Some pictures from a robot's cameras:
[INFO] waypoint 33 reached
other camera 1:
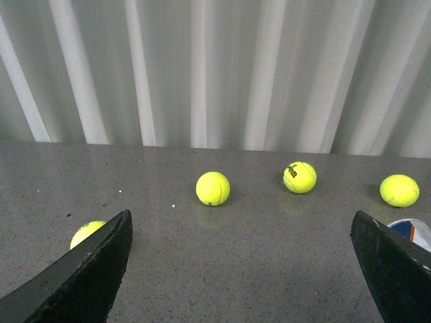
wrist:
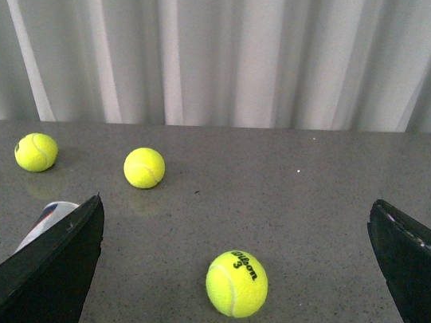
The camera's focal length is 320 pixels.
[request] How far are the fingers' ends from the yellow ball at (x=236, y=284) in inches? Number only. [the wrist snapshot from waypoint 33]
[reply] 10.2
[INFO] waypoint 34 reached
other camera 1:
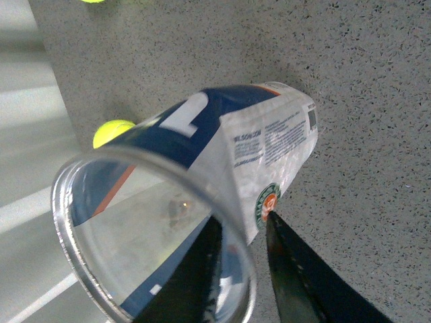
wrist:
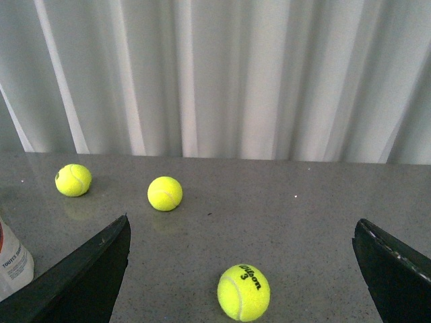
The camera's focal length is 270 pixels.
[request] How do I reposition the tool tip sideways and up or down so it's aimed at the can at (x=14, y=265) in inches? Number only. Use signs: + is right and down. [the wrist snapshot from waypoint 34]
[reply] (-10.5, 8.5)
